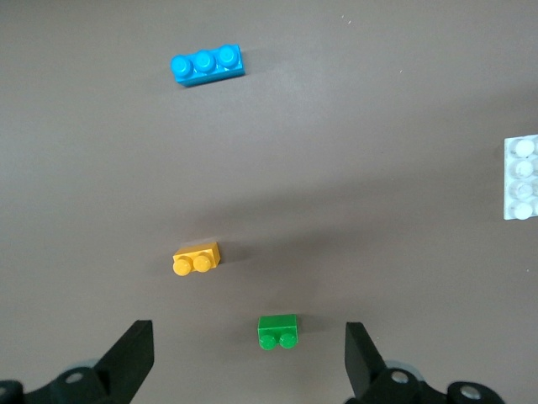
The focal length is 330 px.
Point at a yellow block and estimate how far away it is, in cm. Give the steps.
Pixel: (203, 257)
Edge pixels: (173, 263), (219, 255)
Apparent size = √((219 - 173)² + (263 - 255)²) = 47 px
Physical size ≈ 7.1 cm
Distance from the camera = focal length × physical size / apparent size = 330 × 7.1 / 47 = 49.9 cm
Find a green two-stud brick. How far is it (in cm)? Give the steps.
Pixel: (275, 328)
Edge pixels: (258, 333), (296, 330)
Apparent size = √((296 - 258)² + (333 - 330)²) = 38 px
Physical size ≈ 6.2 cm
Distance from the camera = focal length × physical size / apparent size = 330 × 6.2 / 38 = 53.8 cm
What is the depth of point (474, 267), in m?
0.532
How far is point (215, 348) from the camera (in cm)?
57.2
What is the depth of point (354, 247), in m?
0.529
